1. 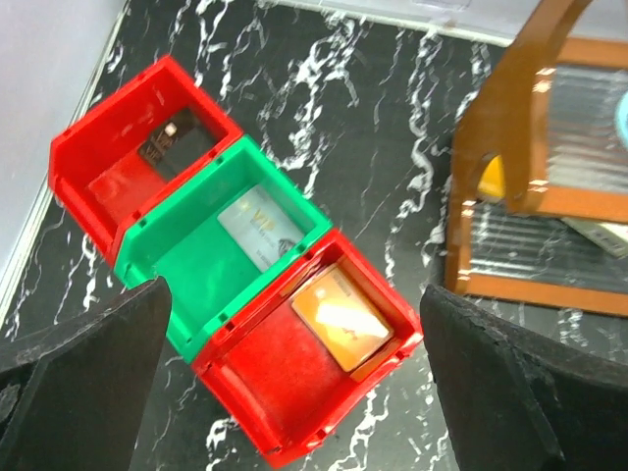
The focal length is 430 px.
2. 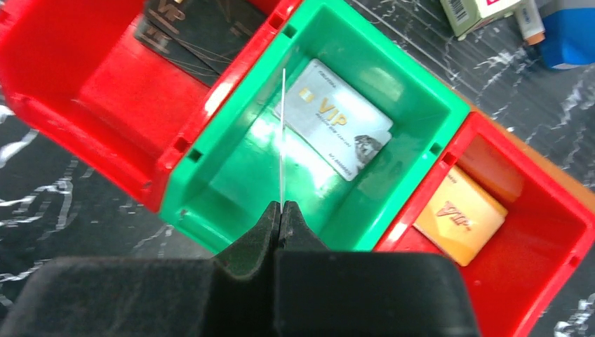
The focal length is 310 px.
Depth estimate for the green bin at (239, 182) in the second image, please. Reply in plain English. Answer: The camera is separated from the green bin at (239, 182) in the second image by 250 mm.
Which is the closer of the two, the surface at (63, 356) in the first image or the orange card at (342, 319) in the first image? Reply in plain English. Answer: Comparing the surface at (63, 356) in the first image and the orange card at (342, 319) in the first image, the smaller distance from the camera belongs to the surface at (63, 356) in the first image.
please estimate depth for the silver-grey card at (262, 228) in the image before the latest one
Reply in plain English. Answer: Along the camera's viewing axis, the silver-grey card at (262, 228) in the image before the latest one is 447 mm out.
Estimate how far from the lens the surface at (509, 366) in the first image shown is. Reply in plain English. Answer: The image puts the surface at (509, 366) in the first image shown at a depth of 88 mm.
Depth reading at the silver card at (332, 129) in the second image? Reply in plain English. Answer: The distance from the camera to the silver card at (332, 129) in the second image is 250 mm.
